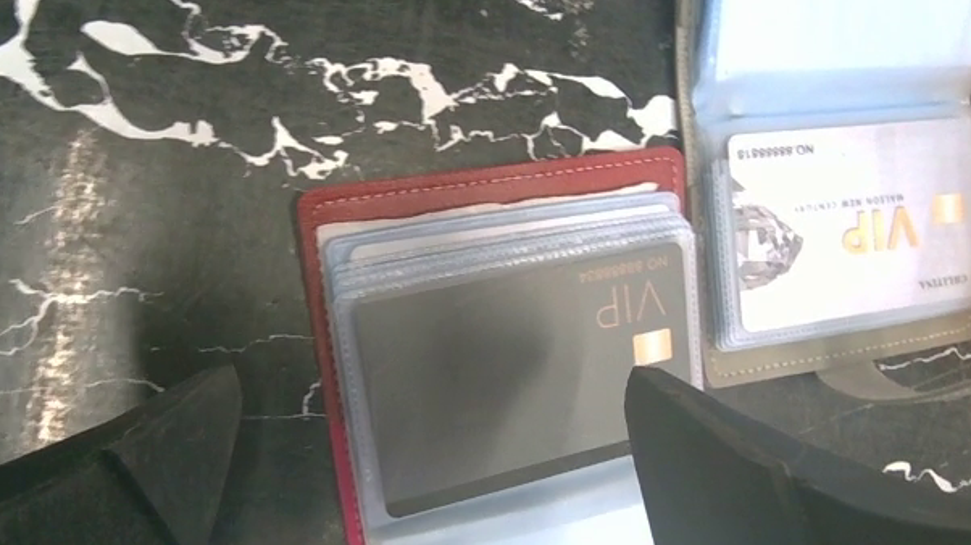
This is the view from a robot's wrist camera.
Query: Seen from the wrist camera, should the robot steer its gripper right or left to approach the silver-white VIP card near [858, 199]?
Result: Right
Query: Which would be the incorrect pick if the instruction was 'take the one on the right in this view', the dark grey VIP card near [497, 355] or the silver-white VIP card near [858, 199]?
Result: The dark grey VIP card
